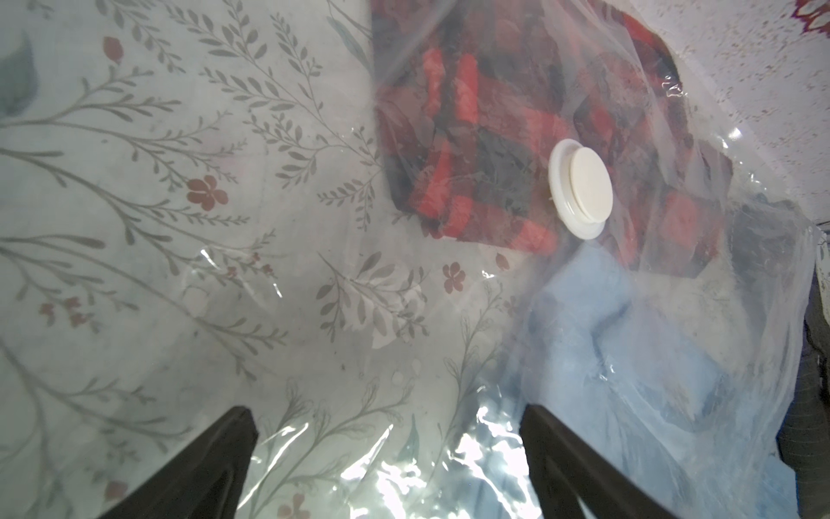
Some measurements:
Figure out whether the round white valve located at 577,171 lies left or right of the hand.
The round white valve located at 577,171 is positioned to the gripper's right.
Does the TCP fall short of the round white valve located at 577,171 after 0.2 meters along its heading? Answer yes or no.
No.
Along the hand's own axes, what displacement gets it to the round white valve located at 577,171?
The TCP reaches the round white valve located at 577,171 after a tool-frame translation of 0.108 meters to the right, 0.053 meters up and 0.112 meters forward.
